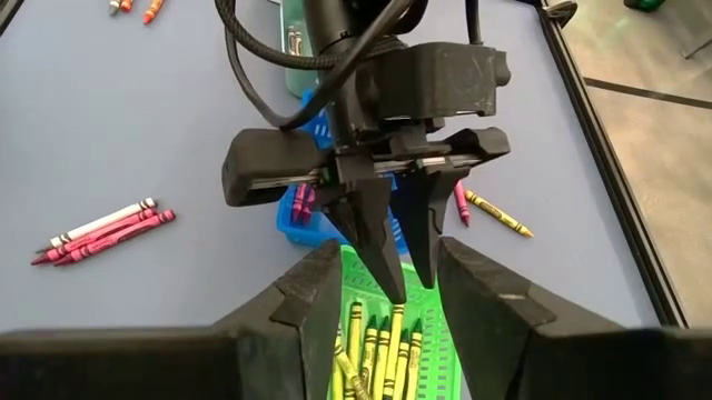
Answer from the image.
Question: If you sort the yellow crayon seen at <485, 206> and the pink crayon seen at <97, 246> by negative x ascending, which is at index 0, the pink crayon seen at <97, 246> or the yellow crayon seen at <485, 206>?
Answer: the yellow crayon

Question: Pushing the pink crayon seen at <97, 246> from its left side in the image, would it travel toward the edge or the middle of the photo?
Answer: the middle

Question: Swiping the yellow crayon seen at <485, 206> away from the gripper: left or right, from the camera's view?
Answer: right

